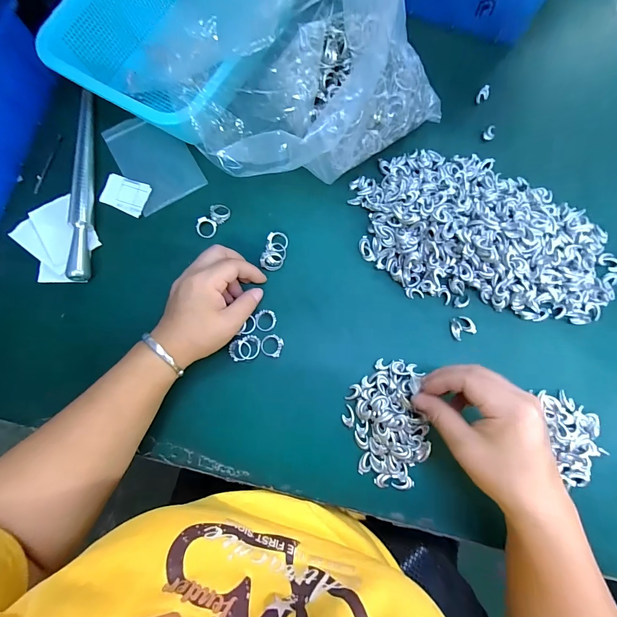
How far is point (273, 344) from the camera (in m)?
0.334
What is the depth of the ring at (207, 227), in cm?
36.0
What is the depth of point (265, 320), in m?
0.338
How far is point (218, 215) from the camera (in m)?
0.359
